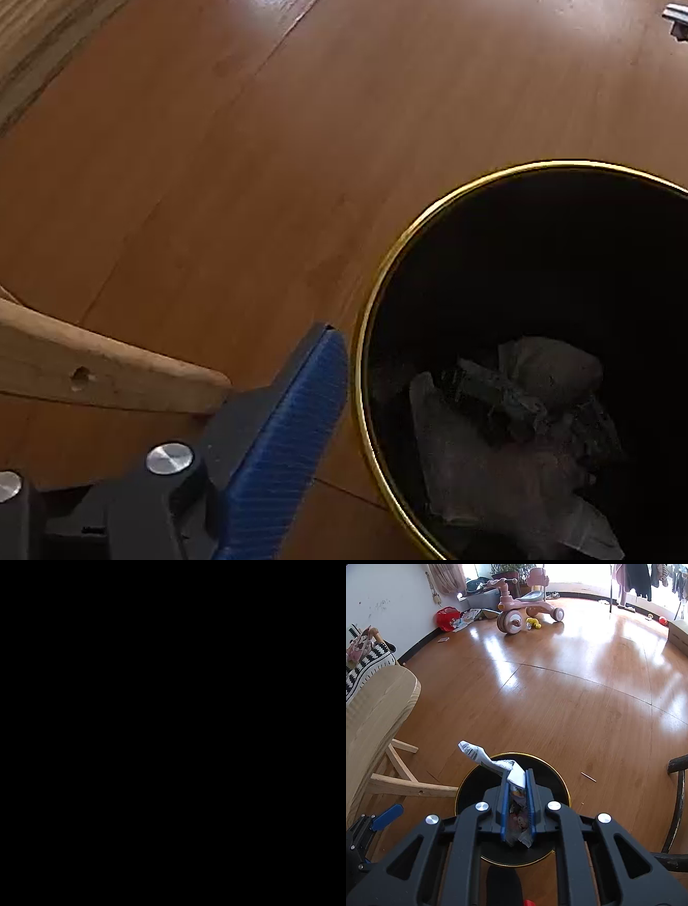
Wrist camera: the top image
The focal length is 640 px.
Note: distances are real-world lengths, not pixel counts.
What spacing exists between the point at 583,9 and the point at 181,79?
1.715 ft

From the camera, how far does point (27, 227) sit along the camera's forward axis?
62.5 centimetres

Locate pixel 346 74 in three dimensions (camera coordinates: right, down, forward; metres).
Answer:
(-0.002, -0.229, 0.695)

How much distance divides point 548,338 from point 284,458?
1.383 ft

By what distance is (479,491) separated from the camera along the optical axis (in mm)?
383

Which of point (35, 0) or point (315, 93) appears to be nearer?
point (35, 0)

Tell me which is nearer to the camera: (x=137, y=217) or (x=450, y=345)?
(x=450, y=345)

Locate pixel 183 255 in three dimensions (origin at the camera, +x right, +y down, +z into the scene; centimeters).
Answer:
(-15.6, -1.8, 60.5)

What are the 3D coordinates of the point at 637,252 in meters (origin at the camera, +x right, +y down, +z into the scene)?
(0.181, -0.014, 0.366)

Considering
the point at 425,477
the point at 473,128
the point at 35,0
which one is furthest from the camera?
the point at 473,128

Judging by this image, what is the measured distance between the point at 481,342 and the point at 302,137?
30.2cm

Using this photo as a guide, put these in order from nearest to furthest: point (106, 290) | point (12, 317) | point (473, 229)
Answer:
point (12, 317)
point (473, 229)
point (106, 290)

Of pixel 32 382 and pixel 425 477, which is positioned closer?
pixel 32 382

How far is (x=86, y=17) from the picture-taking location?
14.3 cm

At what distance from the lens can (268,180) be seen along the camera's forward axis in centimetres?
63.8

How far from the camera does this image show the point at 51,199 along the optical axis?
64.0cm

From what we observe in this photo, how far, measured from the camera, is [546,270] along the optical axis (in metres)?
0.413

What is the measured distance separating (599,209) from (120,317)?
43.9cm

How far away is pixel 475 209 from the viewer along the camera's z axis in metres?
0.332

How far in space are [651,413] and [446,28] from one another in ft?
1.691

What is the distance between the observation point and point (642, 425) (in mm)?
444

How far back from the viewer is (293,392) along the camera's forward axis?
103 millimetres

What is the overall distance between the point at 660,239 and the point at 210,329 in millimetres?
390
